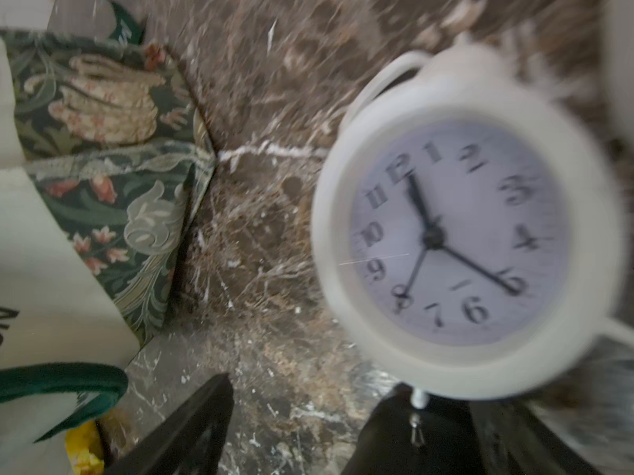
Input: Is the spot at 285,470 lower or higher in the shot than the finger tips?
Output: Lower
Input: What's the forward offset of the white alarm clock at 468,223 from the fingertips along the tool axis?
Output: 0.8 centimeters
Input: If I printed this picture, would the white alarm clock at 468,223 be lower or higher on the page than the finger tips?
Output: Higher
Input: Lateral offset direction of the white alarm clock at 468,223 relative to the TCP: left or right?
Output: Right
